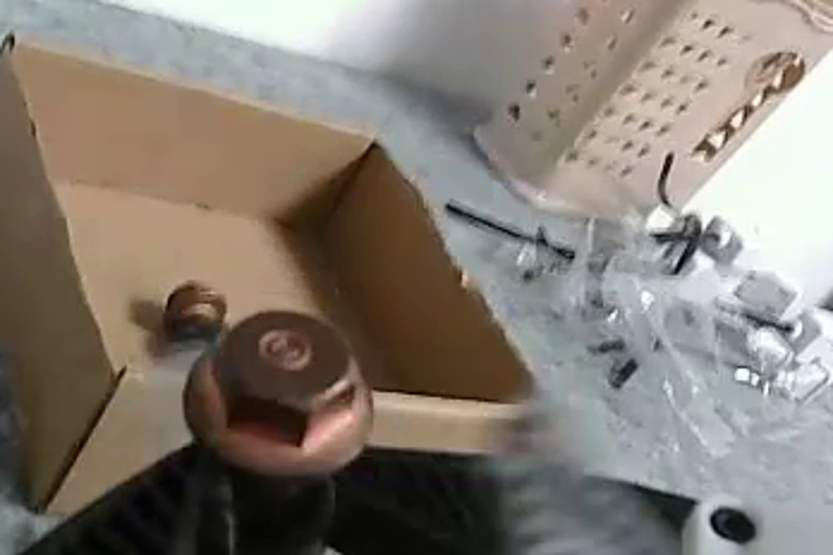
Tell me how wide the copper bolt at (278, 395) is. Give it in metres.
0.021 m.
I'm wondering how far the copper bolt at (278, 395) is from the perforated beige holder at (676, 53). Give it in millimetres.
515 mm.
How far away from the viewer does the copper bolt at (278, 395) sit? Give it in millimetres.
114 mm.
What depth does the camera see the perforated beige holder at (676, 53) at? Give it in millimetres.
568 mm.
